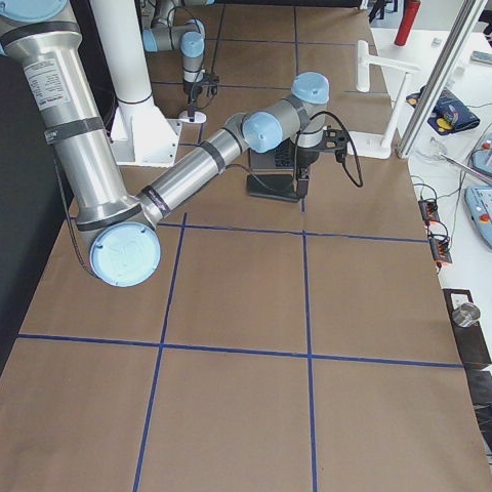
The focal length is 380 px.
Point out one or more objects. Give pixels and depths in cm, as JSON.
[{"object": "aluminium frame post", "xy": [466, 16], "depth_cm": 102.1}, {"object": "blue space pattern pouch", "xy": [449, 115], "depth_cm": 171.5}, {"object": "metal reacher grabber stick", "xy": [436, 150], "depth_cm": 161.8}, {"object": "small metal cup", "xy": [466, 314], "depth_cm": 108.2}, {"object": "red cylinder bottle", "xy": [409, 16], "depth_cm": 200.9}]
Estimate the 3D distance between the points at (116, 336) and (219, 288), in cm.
31.7
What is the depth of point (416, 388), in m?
0.96
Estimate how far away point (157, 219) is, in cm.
81.9
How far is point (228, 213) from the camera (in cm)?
128.5
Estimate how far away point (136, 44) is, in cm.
114.1
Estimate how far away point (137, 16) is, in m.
1.10
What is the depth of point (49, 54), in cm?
55.5
